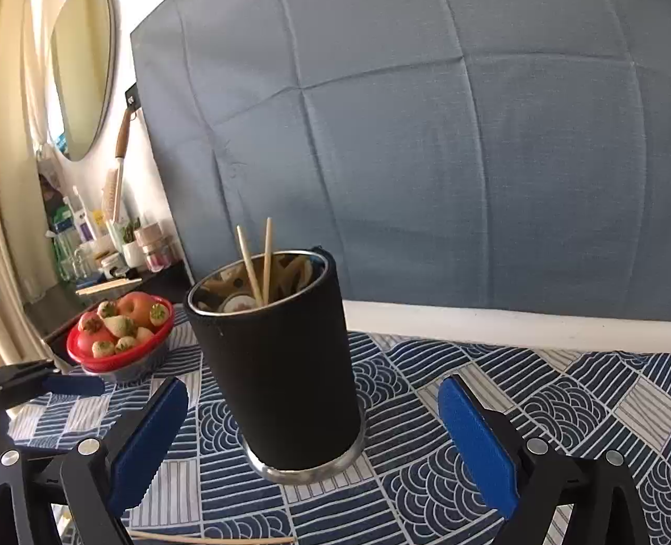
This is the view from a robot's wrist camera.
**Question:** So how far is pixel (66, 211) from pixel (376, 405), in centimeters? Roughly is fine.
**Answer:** ~109 cm.

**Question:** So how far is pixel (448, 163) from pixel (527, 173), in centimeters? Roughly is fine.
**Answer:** ~9 cm.

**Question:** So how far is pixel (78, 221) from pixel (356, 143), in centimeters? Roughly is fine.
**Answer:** ~87 cm.

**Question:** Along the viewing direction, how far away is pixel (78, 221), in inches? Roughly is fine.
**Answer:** ~29 in.

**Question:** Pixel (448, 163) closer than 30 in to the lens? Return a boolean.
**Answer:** True

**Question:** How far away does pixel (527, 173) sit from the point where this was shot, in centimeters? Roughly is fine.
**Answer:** ~29 cm.

